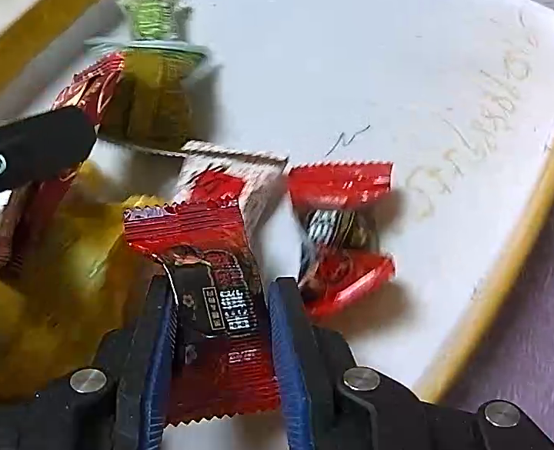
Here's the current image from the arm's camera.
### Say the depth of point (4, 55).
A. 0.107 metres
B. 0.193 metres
B.

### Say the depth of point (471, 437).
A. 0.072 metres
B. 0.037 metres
A.

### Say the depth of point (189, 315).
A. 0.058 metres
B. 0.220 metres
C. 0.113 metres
C.

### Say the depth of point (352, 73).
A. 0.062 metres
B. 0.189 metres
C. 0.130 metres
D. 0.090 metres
B.

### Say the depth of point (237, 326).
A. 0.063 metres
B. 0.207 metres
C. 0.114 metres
C.

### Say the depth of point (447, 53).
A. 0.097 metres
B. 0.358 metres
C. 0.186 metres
C.

